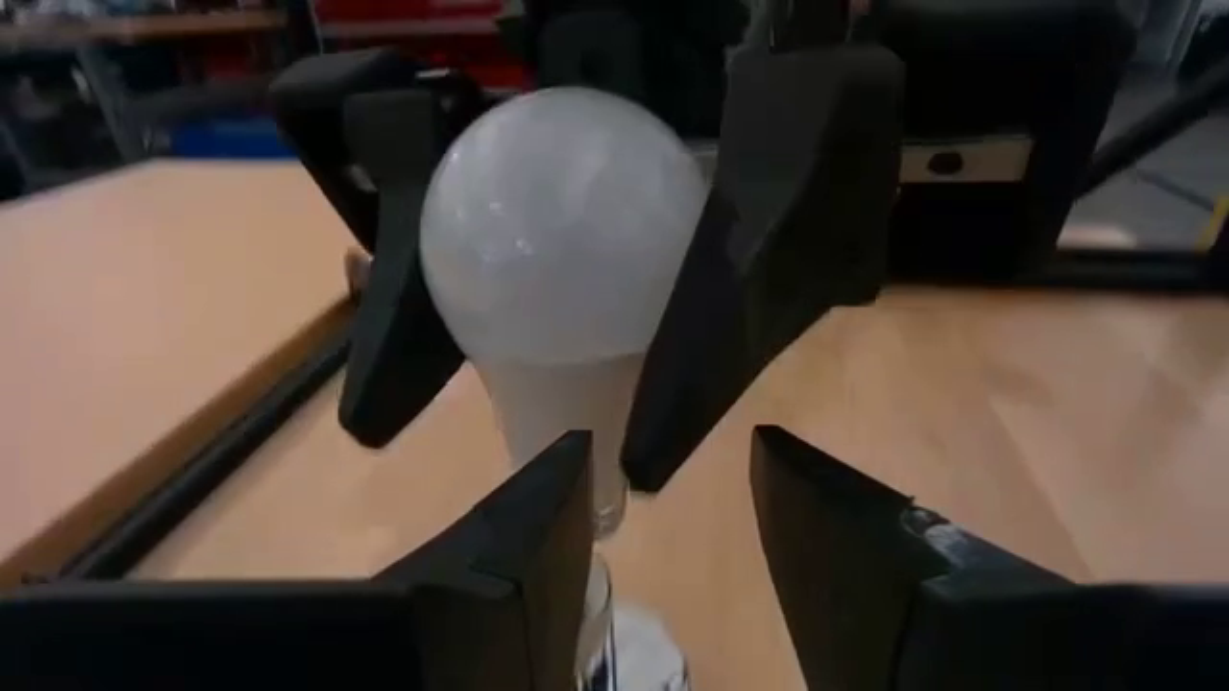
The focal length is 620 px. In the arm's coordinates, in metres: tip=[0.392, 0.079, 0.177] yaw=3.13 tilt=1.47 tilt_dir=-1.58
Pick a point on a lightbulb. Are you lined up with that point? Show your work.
Lightbulb: pixel (563, 231)
Going straight down, the gripper lands at: (676, 459)
Error right in the image ≈ -0.017 m
Error up in the image ≈ 0.002 m
Image right, in the arm's axes = (cos(yaw), sin(yaw)) = (cos(3.13), sin(3.13)) = (-1.000, 0.012)
Image up, in the arm's axes = (-sin(yaw), cos(yaw)) = (-0.012, -1.000)
Move = error right · image right + error up · image up = -0.017 · (-1.000, 0.012) + 0.002 · (-0.012, -1.000) = (0.017, -0.002) m
Goal = tip + move = (0.392, 0.079) + (0.017, -0.002) = (0.409, 0.077) m
Length of the move = √(0.017² + (-0.002)²) = 0.017 m
Lined up (within 0.02 m)? 0.017 < 0.02, so yes
